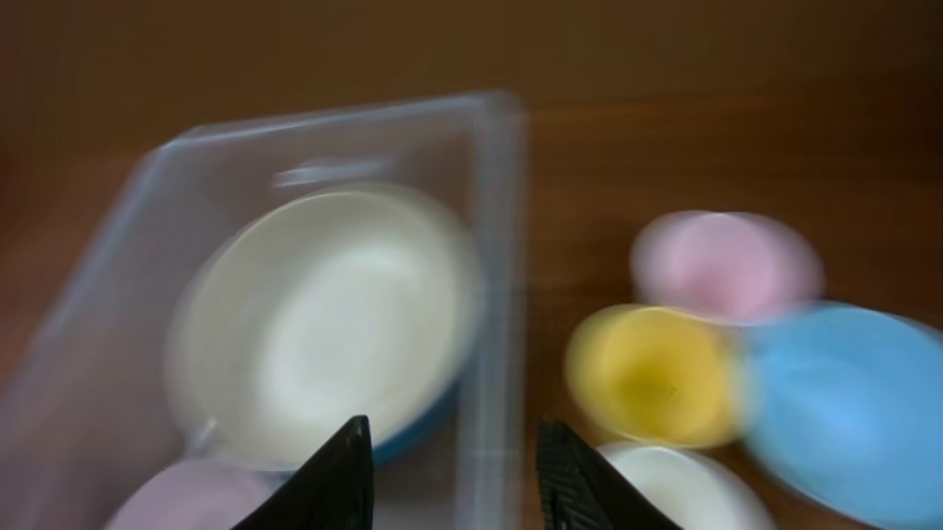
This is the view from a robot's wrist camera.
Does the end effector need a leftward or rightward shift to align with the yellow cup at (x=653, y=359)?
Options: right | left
right
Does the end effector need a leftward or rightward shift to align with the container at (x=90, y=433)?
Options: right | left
left
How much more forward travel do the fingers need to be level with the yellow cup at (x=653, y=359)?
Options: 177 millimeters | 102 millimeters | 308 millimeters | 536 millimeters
177 millimeters
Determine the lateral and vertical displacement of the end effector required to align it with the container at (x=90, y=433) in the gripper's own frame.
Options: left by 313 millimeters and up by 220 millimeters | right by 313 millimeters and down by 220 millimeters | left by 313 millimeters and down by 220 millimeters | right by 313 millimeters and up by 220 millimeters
left by 313 millimeters and down by 220 millimeters
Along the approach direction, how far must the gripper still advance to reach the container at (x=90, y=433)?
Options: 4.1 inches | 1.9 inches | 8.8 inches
8.8 inches
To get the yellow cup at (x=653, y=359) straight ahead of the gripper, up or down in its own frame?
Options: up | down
down
